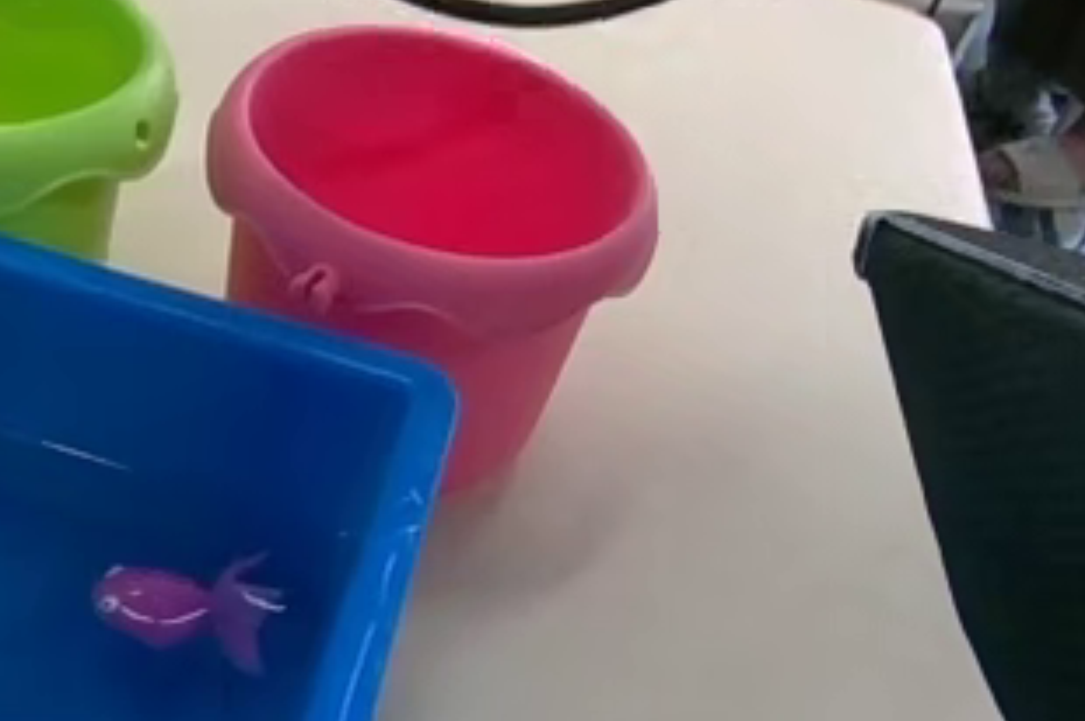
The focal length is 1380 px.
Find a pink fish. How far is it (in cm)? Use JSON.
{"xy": [162, 610], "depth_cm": 30.6}
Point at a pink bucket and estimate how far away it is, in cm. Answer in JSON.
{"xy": [505, 173], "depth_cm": 39.6}
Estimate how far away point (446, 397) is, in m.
0.295
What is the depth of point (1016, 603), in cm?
7.9
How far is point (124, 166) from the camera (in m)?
0.339
